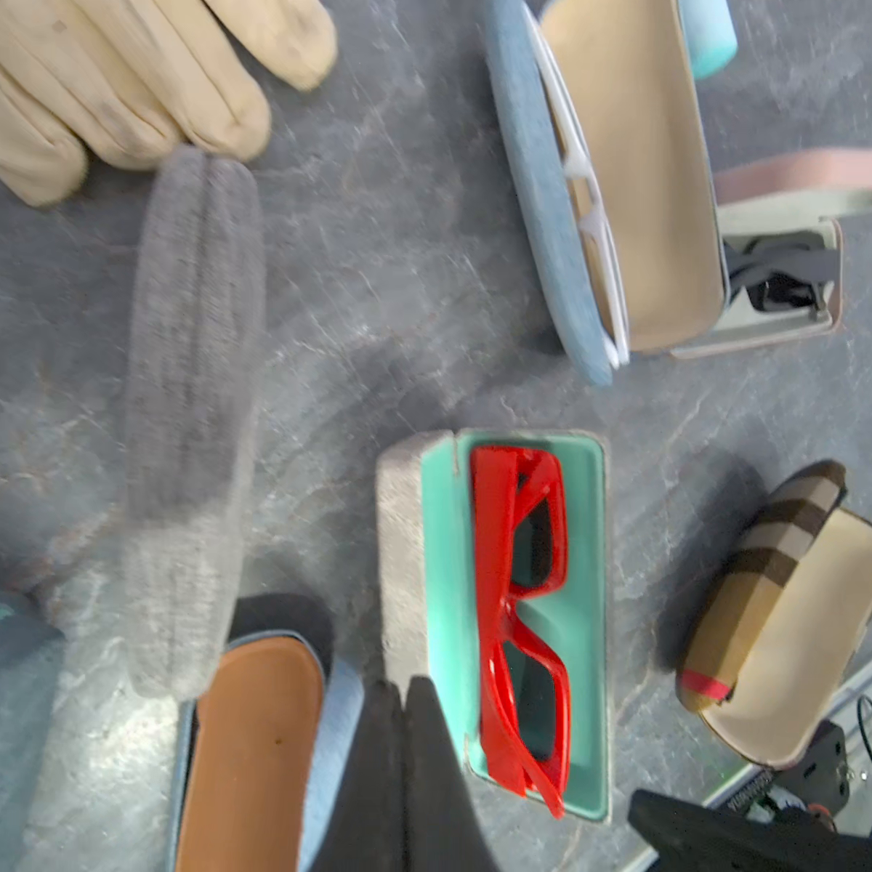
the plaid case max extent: 15.2 centimeters
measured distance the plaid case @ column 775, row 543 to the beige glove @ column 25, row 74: 37.9 centimeters
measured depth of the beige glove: 15.5 centimeters
